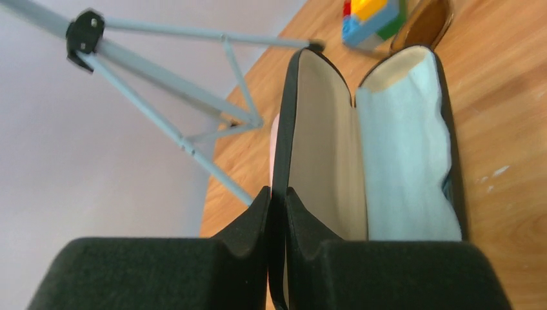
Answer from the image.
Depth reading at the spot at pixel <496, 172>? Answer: approx. 181 mm
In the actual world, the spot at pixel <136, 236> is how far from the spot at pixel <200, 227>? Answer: approx. 127 mm
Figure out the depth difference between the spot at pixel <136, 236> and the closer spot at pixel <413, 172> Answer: approx. 391 mm
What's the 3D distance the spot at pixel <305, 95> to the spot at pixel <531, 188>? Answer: approx. 145 mm
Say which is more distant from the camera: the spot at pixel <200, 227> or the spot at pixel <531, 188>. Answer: the spot at pixel <200, 227>
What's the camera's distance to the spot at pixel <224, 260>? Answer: approx. 37 mm
